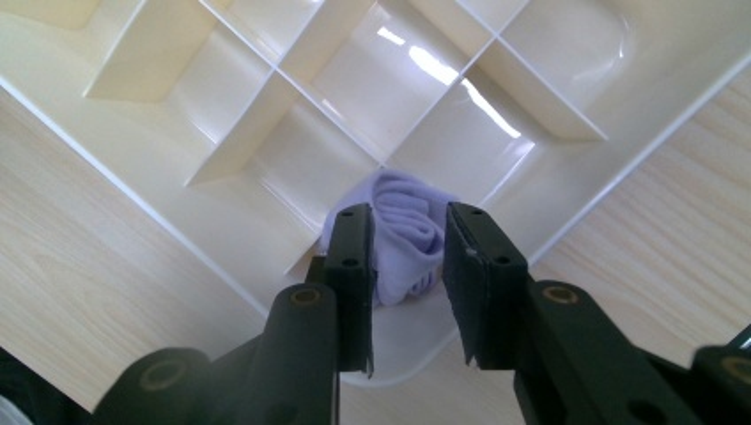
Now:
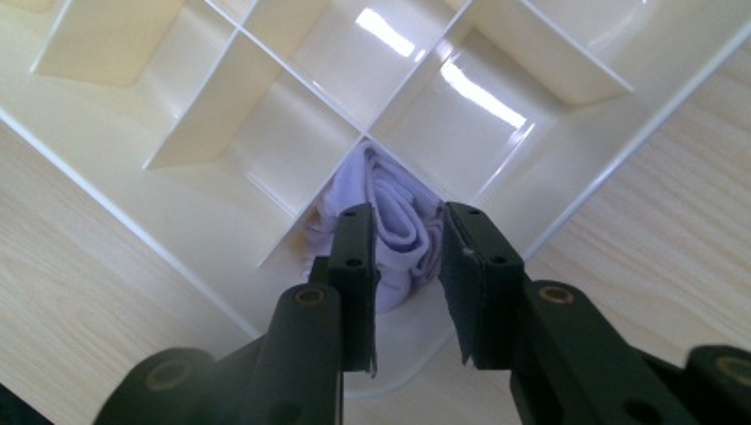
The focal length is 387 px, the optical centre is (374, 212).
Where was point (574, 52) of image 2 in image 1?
[562, 102]
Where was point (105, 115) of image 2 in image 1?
[146, 134]
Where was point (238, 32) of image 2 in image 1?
[274, 71]
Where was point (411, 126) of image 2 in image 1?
[418, 149]
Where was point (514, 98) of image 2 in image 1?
[509, 128]
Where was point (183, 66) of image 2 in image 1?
[210, 85]
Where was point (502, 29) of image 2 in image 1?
[501, 71]
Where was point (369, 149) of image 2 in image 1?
[386, 177]
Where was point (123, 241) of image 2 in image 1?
[148, 242]
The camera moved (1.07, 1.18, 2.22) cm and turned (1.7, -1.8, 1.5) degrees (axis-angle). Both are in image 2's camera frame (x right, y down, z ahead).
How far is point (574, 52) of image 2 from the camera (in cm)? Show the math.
Same point in image 1: (562, 102)
Lens distortion: small
Corrected for the turn = (562, 102) rotated by (-1.7, 1.8, -1.5) degrees = (573, 108)
Shift in y = 108 - 52 = 56 px
Pixels from centre = 108 - 212 = -104 px
Depth = (focal length · move down - pixels from centre · move ahead) / shift = (387 · 1.18 - (-104) · 2.22) / 56 = (456.66 - (-230.88)) / 56 = 687.54 / 56 = 12.3 cm
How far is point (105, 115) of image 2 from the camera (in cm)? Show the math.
Same point in image 1: (146, 134)
Lens distortion: small
Corrected for the turn = (146, 134) rotated by (-1.7, 1.8, -1.5) degrees = (161, 153)
Shift in x = 161 - 105 = 56 px
Pixels from centre = 161 - 374 = -213 px
Depth = (focal length · move right - pixels from centre · move ahead) / shift = (387 · 1.07 - (-213) · 2.22) / 56 = (414.09 - (-472.86)) / 56 = 886.95 / 56 = 15.8 cm
